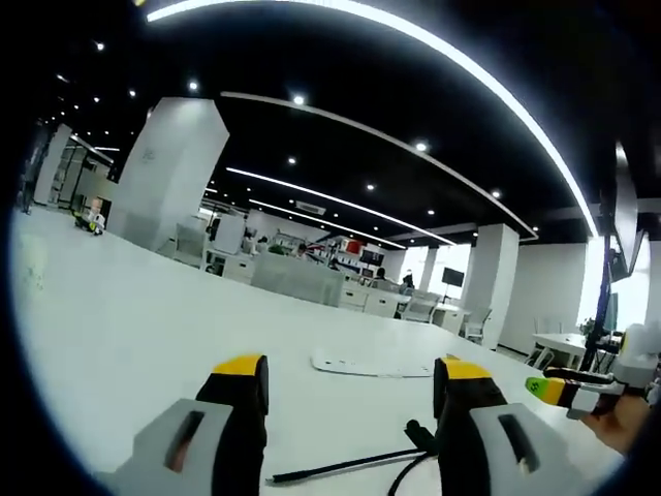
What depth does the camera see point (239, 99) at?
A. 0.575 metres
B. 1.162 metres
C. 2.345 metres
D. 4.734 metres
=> C
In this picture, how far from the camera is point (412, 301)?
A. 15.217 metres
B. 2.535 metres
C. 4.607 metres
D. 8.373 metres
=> B
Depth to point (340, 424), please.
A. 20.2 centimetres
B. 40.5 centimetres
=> A
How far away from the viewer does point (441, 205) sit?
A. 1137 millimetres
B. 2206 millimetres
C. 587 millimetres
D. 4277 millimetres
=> D
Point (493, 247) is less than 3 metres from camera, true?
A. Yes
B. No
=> B
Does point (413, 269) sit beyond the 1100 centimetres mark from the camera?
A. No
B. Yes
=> A
